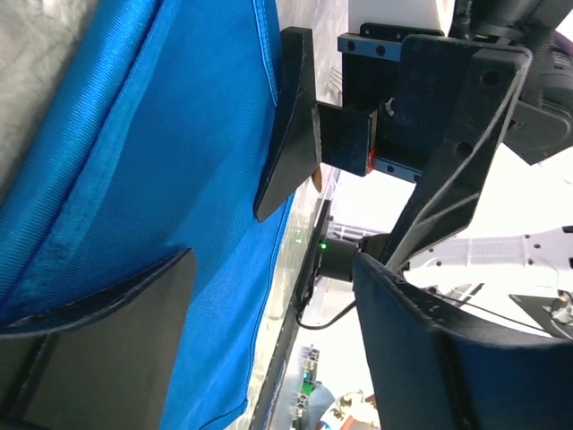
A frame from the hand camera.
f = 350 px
- What distance is the point at (362,19) from the camera at?
- The camera sees the point at (362,19) at a depth of 20.5 cm.
- How much more remote from the camera is the point at (365,193) than the point at (274,266)?
- Relative to the camera, the point at (365,193) is deeper than the point at (274,266) by 53.1 cm.
- Under 9 cm from the camera, the point at (380,70)? Answer yes or no.
- No
- The point at (285,279) farther than the point at (206,228) by?
- The point at (285,279) sits deeper in the scene than the point at (206,228), by 22.4 cm.
- What is the distance between the camera and the point at (232,193)?
- The range from the camera to the point at (232,193) is 19.4 cm.
- Give the 3D distance separating the point at (285,279) and the point at (362,19).
- The direct distance between the point at (285,279) and the point at (362,19) works out to 27.0 cm.
